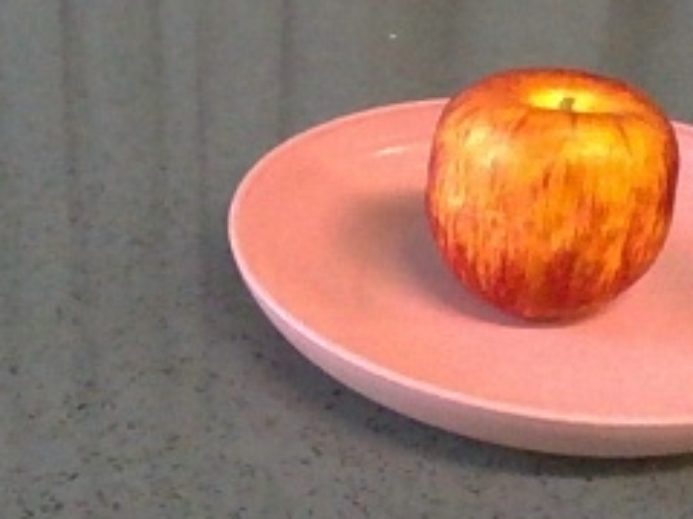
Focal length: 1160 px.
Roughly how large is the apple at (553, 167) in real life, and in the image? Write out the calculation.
True size ≈ 7.3 cm
Opposite edges: (538, 320), (563, 70)
Size in the image = √((563 − 538)² + (320 − 70)²) = 251 px
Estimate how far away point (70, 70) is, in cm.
54.3
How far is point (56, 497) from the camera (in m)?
0.280
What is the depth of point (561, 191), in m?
0.303
